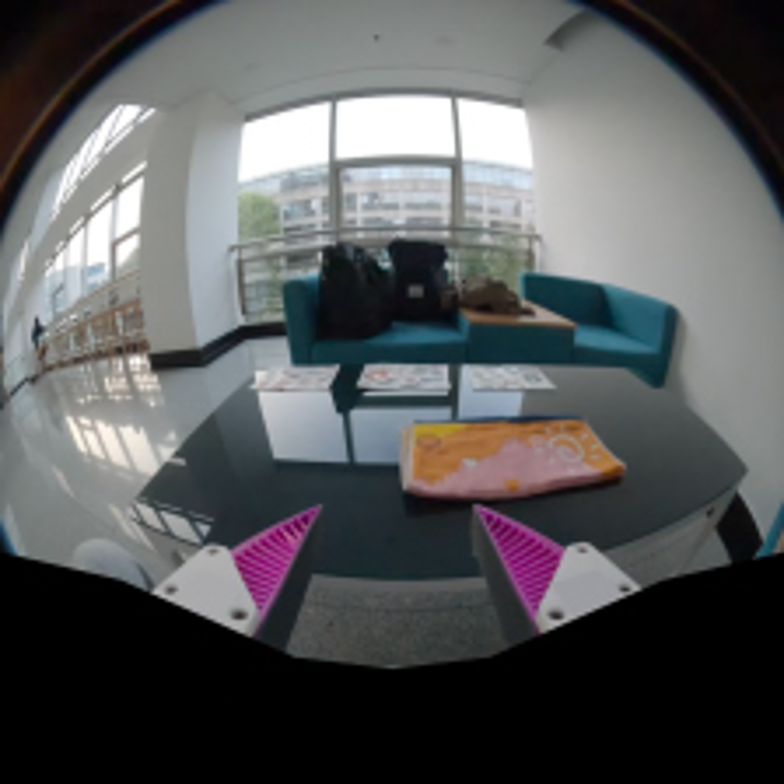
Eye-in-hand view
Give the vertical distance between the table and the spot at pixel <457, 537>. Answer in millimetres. 0 millimetres
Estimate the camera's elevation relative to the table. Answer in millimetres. 284 millimetres
